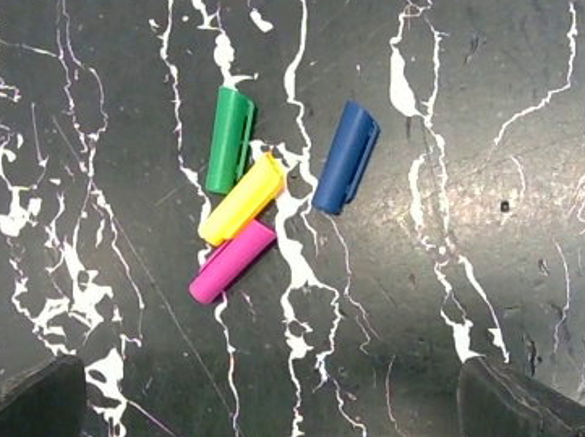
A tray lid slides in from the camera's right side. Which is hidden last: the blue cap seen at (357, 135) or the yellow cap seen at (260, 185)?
the yellow cap

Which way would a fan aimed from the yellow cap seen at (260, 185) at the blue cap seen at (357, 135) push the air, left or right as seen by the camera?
right

